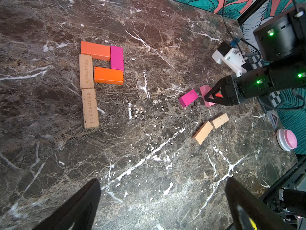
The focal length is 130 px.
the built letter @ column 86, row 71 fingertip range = 266mm
